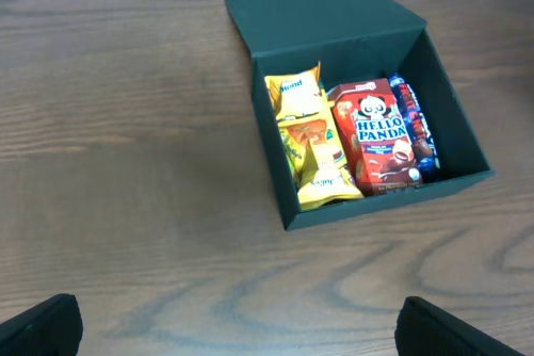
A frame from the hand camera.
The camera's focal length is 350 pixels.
Question: With the lid as the fixed target, is the yellow packet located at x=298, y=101 moved down or up in the image?
Answer: up

Question: Lateral avoidance of the lid: which direction should the gripper move?
Answer: left

Question: With the gripper not moving, is it right or left that the yellow packet must go in the image to align with it?
Answer: left

